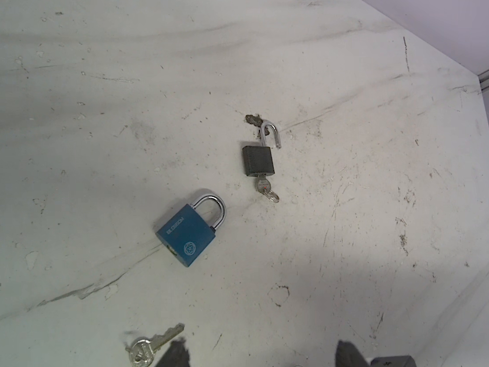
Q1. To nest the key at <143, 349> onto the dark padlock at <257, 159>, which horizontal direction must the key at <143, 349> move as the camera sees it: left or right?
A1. Right

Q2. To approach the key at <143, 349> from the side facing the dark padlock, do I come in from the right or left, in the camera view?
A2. Right

